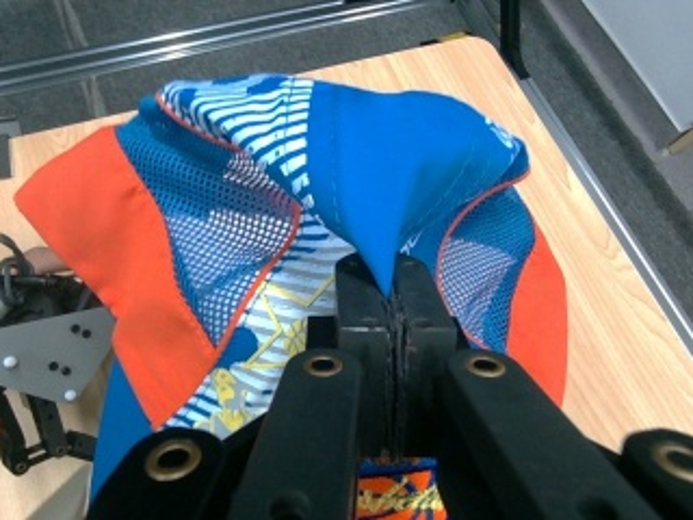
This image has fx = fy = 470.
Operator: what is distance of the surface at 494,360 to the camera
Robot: The surface at 494,360 appears at a camera distance of 7.3 centimeters.
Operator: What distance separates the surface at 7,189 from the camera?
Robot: The surface at 7,189 has a depth from the camera of 39.5 centimeters.
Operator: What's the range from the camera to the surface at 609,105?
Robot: The surface at 609,105 appears at a camera distance of 139.1 centimeters.
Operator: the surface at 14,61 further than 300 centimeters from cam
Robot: No
